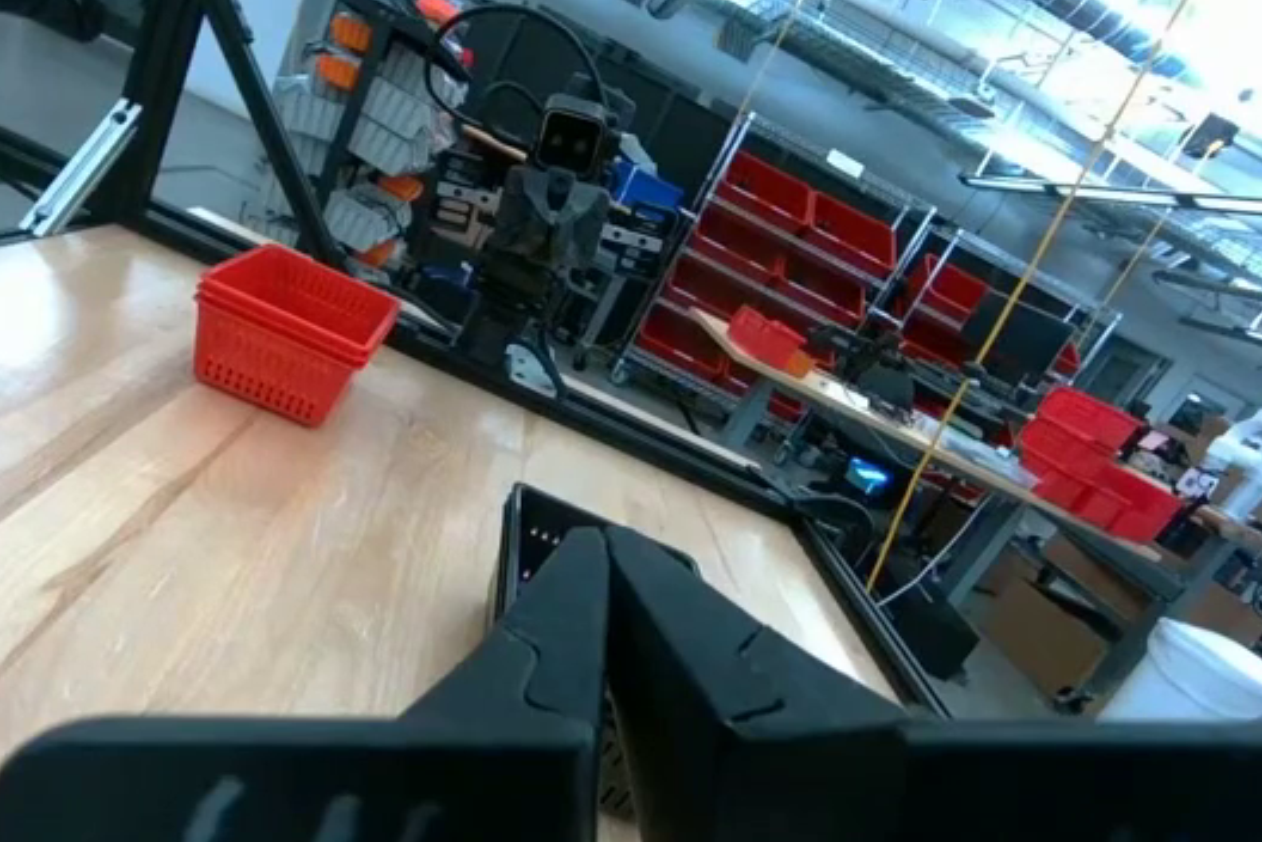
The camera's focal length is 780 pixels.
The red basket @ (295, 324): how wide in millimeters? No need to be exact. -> roughly 103 mm
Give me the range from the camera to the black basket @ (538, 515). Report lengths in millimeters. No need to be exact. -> roughly 416 mm
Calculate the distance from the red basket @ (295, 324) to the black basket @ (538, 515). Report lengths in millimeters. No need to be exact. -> roughly 192 mm
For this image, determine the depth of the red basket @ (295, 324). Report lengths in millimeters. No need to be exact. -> roughly 471 mm
